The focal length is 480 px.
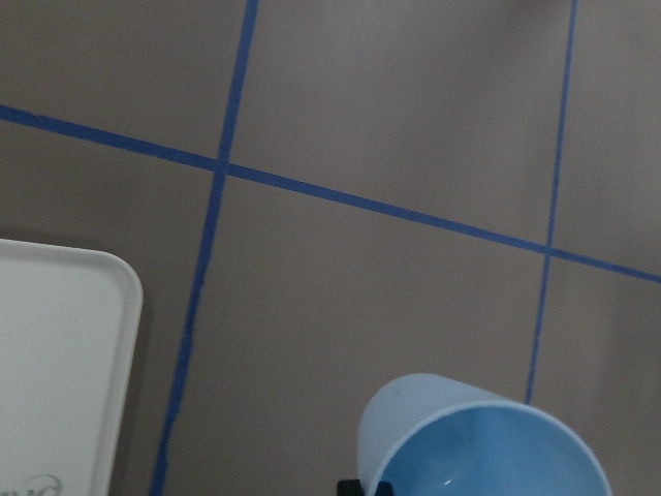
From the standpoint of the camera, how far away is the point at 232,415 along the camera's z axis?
39.5cm

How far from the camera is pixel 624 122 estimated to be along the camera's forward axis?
0.648 meters

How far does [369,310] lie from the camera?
1.498ft

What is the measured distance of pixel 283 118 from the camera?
1.368 ft

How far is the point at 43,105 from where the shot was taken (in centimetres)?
33.4

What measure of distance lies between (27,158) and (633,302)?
0.715 metres

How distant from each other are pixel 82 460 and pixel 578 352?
1.808 ft

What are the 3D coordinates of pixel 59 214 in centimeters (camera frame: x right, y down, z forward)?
(-19.1, -2.6, 33.8)

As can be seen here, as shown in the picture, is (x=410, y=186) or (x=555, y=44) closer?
(x=410, y=186)

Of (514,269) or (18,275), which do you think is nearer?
(18,275)

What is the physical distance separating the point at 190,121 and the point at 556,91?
44.4 cm

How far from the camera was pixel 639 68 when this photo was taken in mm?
666

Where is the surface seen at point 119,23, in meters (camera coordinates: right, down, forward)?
(-0.157, -0.169, 0.356)

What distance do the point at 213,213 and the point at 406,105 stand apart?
224 mm

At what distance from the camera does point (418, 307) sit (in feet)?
1.587

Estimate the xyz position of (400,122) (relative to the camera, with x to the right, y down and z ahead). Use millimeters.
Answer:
(68, -127, 475)

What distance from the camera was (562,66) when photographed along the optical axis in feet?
1.930

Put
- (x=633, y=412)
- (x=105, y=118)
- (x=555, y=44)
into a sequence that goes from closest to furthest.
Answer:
(x=105, y=118) < (x=555, y=44) < (x=633, y=412)

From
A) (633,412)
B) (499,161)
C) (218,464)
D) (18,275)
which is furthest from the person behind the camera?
(633,412)

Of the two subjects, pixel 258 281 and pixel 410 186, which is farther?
pixel 410 186

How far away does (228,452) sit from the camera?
1.290ft

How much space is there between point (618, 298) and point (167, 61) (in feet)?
2.002

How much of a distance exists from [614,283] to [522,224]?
189mm
